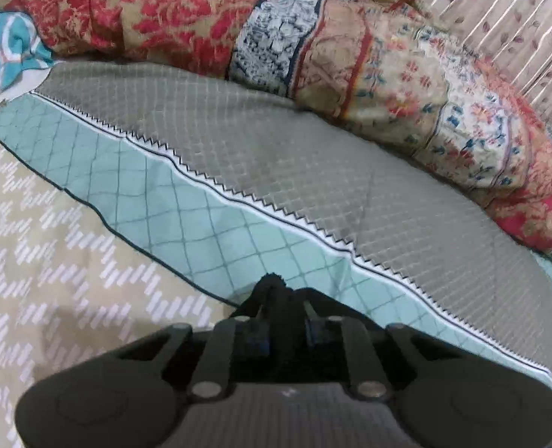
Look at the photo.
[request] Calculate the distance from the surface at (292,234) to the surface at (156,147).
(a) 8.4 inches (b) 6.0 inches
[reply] (b) 6.0 inches
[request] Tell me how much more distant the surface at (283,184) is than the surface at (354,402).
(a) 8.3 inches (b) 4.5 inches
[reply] (a) 8.3 inches
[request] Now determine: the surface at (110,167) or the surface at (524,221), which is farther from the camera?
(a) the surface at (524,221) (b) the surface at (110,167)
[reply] (a) the surface at (524,221)
